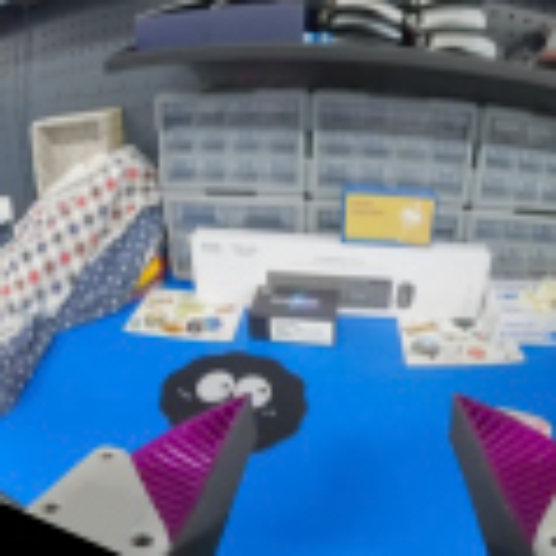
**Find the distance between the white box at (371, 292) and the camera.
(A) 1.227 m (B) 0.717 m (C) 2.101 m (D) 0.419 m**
B

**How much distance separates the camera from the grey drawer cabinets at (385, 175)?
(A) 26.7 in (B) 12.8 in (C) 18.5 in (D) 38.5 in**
A

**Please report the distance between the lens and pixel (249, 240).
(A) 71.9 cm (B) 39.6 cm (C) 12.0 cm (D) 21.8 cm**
A

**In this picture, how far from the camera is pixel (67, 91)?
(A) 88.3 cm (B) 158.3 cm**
A

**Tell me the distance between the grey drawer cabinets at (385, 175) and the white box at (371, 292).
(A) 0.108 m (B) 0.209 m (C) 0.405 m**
B

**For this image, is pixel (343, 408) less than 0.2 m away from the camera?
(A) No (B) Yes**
A

